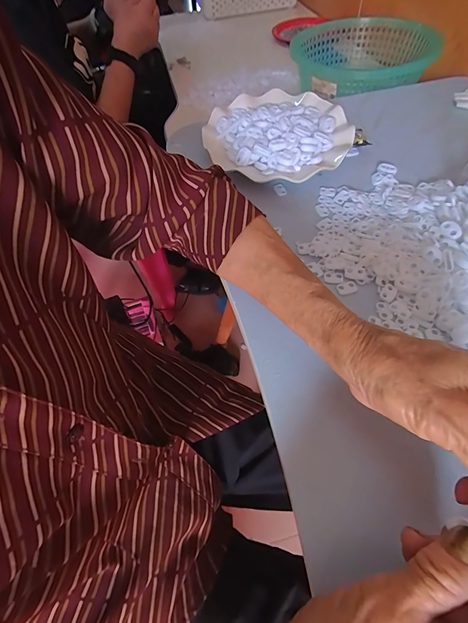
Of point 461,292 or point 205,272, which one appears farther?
point 205,272

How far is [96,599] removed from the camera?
0.965ft

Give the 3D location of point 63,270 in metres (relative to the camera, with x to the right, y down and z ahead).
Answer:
(-0.123, -0.030, 0.239)

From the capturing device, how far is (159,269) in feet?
3.295

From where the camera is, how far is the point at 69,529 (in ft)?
0.818

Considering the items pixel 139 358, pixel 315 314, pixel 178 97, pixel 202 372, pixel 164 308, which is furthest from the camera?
pixel 164 308

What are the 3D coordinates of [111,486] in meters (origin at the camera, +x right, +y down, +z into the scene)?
(-0.101, 0.144, 0.272)

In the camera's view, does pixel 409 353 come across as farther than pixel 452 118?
No

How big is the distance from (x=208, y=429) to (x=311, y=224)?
0.265m

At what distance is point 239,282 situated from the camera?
10.87 inches

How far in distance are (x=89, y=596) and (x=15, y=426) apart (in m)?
0.213

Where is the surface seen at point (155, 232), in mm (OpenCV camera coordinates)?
(-66, -66, 275)

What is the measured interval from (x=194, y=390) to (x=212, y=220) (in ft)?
0.726

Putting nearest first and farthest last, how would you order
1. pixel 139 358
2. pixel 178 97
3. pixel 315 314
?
pixel 315 314, pixel 139 358, pixel 178 97

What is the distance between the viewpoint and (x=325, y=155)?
1.294 feet

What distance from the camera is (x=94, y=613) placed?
0.289 m

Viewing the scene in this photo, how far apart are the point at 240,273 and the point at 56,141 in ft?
0.489

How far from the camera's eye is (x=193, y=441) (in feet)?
1.244

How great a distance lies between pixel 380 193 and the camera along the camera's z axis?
0.372 meters

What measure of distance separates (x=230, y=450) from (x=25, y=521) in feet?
0.807

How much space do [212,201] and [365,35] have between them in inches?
24.97

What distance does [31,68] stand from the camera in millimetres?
184

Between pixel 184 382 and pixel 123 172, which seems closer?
pixel 123 172
